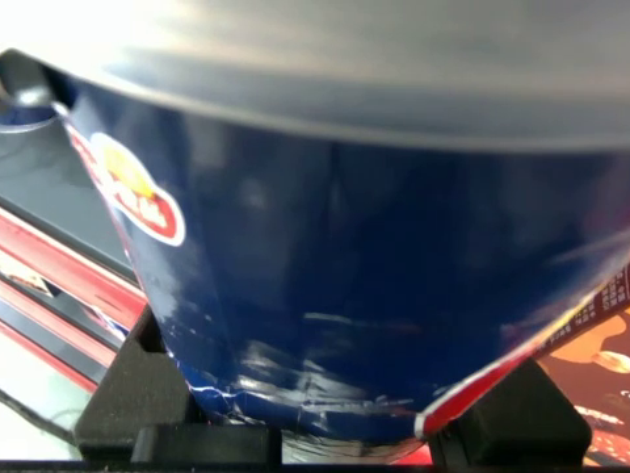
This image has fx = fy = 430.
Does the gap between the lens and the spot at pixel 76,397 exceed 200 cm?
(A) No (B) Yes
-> (A) No
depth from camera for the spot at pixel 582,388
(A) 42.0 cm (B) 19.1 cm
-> (B) 19.1 cm
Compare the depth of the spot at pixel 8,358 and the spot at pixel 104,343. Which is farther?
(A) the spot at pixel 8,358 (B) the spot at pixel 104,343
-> (A) the spot at pixel 8,358
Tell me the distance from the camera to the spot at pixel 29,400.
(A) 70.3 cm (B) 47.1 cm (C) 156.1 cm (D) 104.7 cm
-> (D) 104.7 cm
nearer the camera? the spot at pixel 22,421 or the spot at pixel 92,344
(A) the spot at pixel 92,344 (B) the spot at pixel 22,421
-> (A) the spot at pixel 92,344
